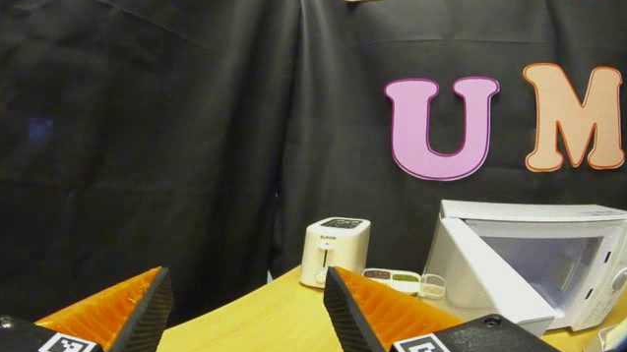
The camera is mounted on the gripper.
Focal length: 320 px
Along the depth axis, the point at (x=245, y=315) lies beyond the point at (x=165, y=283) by 37.7cm.
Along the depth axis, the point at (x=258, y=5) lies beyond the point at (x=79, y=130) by 37.8cm.
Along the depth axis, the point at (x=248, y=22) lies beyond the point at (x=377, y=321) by 64.4cm.
